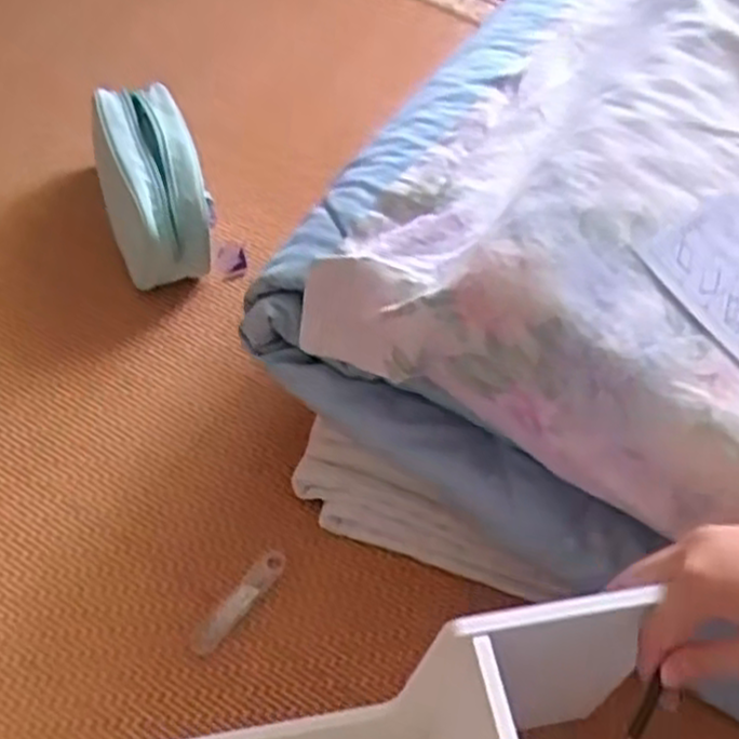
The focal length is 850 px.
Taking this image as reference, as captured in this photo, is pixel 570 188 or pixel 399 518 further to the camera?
pixel 399 518

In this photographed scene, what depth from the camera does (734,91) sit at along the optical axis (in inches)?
22.06

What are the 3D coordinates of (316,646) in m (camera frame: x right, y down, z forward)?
(-0.037, 0.190, 0.579)

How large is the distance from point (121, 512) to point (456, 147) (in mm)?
351

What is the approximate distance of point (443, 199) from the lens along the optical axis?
0.547m

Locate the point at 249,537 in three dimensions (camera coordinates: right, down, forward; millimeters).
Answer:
(-88, 123, 618)

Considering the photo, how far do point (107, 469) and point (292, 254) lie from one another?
0.219m

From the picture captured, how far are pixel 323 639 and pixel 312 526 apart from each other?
8.4cm

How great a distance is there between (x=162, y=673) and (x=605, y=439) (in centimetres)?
32.5

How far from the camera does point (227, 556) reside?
60.7 centimetres

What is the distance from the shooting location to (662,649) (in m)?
0.393

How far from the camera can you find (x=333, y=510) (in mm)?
614

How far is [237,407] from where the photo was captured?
2.205 ft

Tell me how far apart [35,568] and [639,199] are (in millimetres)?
463

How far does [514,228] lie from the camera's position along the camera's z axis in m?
0.479

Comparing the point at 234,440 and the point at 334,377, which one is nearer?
the point at 334,377

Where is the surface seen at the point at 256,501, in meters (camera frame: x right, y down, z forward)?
(-0.085, 0.099, 0.634)

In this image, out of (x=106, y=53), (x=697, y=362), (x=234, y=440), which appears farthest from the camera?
(x=106, y=53)

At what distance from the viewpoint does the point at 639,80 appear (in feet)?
1.836

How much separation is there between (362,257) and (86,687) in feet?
1.079

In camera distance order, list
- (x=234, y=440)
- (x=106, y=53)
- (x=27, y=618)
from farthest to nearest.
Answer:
(x=106, y=53), (x=234, y=440), (x=27, y=618)

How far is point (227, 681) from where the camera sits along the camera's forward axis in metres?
0.560

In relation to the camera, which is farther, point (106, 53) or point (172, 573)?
point (106, 53)
